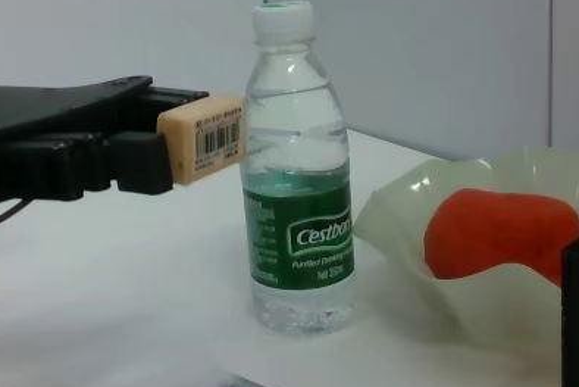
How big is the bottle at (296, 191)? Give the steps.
Actual size ≈ 17.6 cm
Endpoints: (287, 4), (303, 333)
Size in the image = √((303 − 287)² + (333 − 4)²) = 329 px
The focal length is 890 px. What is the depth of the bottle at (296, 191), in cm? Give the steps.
Distance = focal length × actual size / size in the image = 890 × 17.6 / 329 = 47.6 cm
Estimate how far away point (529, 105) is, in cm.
68.6
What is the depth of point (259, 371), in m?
0.455
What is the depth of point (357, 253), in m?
0.593
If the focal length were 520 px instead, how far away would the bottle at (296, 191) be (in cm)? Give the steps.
Distance = focal length × actual size / size in the image = 520 × 17.6 / 329 = 27.8 cm
